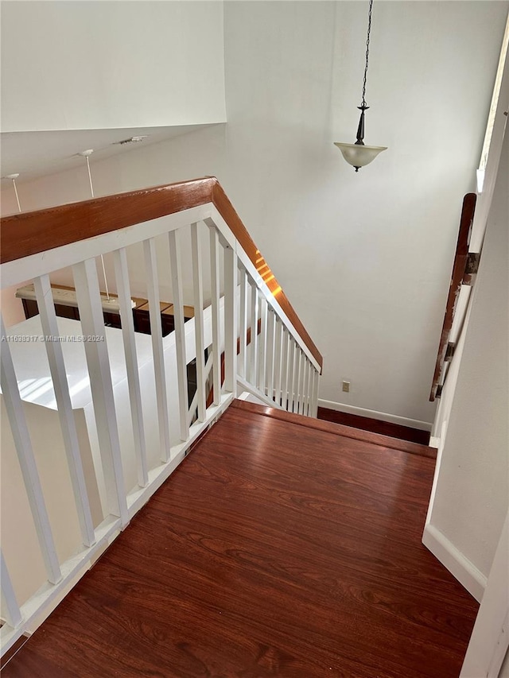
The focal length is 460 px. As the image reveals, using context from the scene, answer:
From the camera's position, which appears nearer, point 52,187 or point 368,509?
point 368,509

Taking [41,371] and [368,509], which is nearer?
[368,509]

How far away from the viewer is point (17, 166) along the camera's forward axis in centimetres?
280

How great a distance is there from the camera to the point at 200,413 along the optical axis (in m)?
1.60

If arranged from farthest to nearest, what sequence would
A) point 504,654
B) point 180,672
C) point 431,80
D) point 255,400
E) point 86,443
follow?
1. point 431,80
2. point 255,400
3. point 86,443
4. point 180,672
5. point 504,654

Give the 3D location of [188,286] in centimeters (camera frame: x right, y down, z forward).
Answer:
(-66, -52, 461)

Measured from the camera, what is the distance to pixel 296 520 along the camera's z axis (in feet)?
4.33

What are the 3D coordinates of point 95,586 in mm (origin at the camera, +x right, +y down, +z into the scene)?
(-378, 590, 1101)

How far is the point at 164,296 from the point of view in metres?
4.72

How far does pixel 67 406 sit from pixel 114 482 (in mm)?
307

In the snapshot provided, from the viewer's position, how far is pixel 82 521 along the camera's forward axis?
103 centimetres

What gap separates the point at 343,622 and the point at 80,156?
11.2ft

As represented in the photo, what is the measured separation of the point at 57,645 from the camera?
38.3 inches

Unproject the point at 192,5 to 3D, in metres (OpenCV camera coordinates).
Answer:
(-0.41, -2.22, 3.07)

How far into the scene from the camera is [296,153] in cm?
373

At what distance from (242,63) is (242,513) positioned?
3.51m

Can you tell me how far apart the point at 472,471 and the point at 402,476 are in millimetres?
467

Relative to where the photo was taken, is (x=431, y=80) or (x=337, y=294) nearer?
(x=431, y=80)

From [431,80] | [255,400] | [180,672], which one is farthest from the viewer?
[431,80]

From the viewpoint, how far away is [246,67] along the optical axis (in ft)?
11.9

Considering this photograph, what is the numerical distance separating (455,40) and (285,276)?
6.88ft

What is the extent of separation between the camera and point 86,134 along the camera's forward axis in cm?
245

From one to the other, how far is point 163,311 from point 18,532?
264 centimetres
